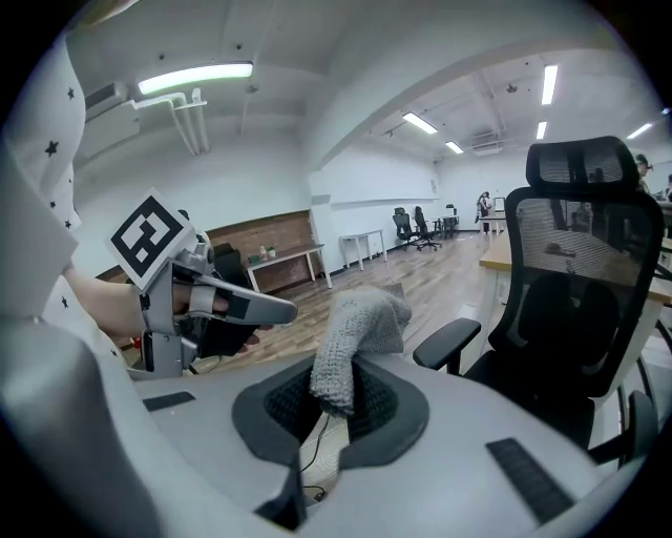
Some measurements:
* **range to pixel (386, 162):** 3.58 meters
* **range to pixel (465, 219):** 4.40 meters
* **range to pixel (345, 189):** 3.10 meters
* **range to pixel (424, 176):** 4.55 meters
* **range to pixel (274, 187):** 2.41 meters
